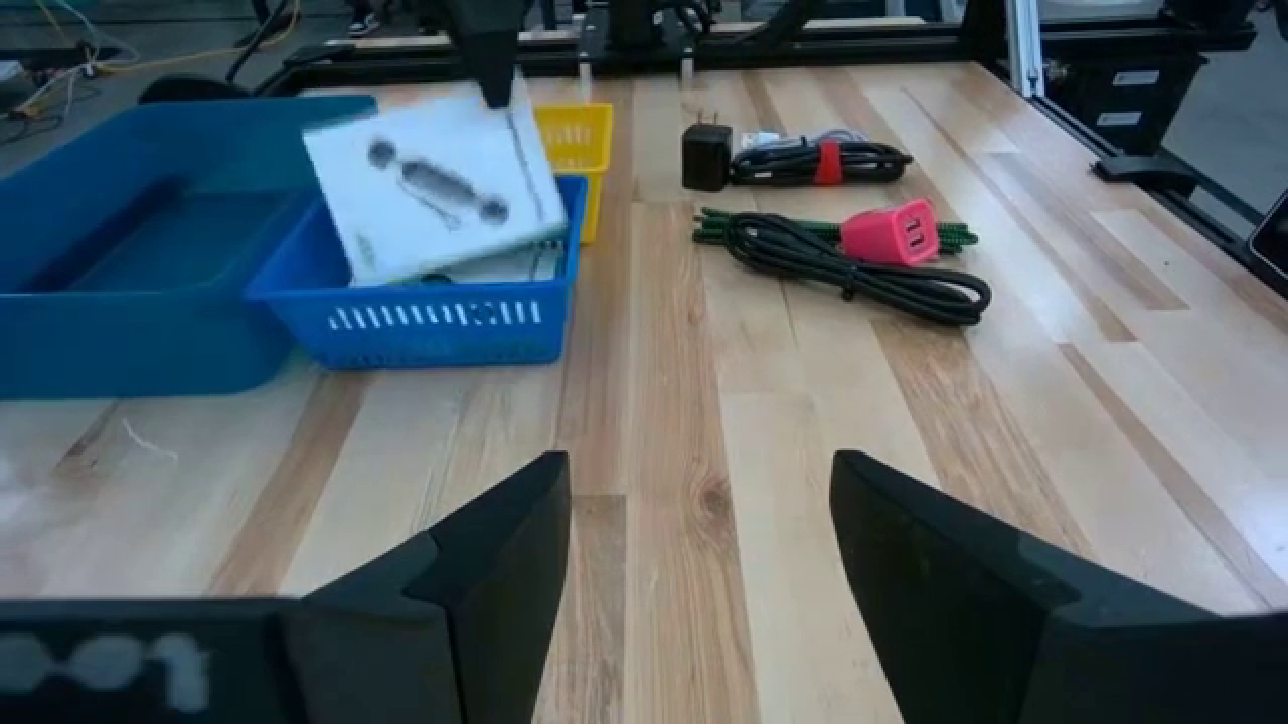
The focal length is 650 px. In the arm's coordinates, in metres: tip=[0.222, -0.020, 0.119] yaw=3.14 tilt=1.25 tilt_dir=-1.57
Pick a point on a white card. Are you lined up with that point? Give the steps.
White card: pixel (429, 177)
Where the gripper would land if it went straight down: below the picture
Error right in the picture ≈ -0.121 m
Error up in the picture ≈ 0.244 m
Picture right, in the arm's axes = (cos(yaw), sin(yaw)) = (cos(3.14), sin(3.14)) = (-1.000, 0.002)
Picture up, in the arm's axes = (-sin(yaw), cos(yaw)) = (-0.002, -1.000)
Move = error right * picture right + error up * picture up = -0.121 * (-1.000, 0.002) + 0.244 * (-0.002, -1.000) = (0.121, -0.244) m
Goal = tip + move = (0.222, -0.020) + (0.121, -0.244) = (0.343, -0.264) m
Length of the move = sqrt(0.121^2 + (-0.244)^2) = 0.272 m
Lined up (within 0.02 m)? 0.272 >= 0.02, so no
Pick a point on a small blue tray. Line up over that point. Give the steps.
Small blue tray: pixel (433, 318)
Where the gripper would land if it went straight down: below the picture
Error right in the picture ≈ -0.114 m
Error up in the picture ≈ 0.186 m
Picture right, in the arm's axes = (cos(yaw), sin(yaw)) = (cos(3.14), sin(3.14)) = (-1.000, 0.002)
Picture up, in the arm's axes = (-sin(yaw), cos(yaw)) = (-0.002, -1.000)
Move = error right * picture right + error up * picture up = -0.114 * (-1.000, 0.002) + 0.186 * (-0.002, -1.000) = (0.114, -0.186) m
Goal = tip + move = (0.222, -0.020) + (0.114, -0.186) = (0.336, -0.206) m
Length of the move = sqrt(0.114^2 + (-0.186)^2) = 0.218 m
Already lined up (within 0.02 m)? 0.218 >= 0.02, so no
